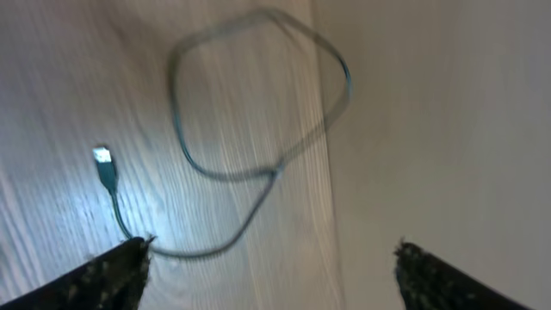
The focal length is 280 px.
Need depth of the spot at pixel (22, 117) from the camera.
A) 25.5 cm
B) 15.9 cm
A)
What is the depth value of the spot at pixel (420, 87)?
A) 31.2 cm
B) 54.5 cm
A)
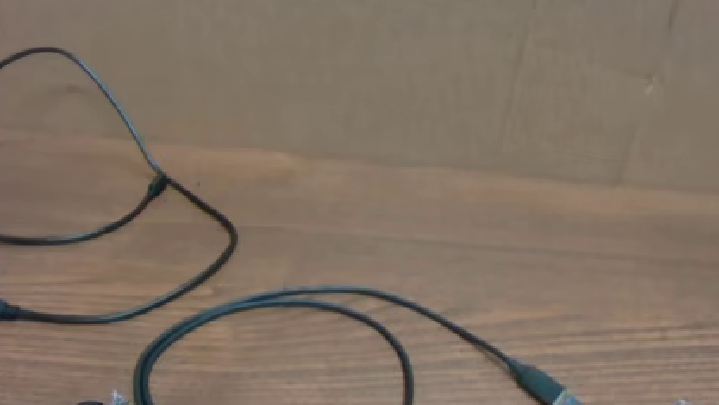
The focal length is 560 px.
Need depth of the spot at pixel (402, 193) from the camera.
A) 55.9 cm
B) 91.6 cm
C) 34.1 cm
A)
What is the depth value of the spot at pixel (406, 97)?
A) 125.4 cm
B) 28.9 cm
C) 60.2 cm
C)
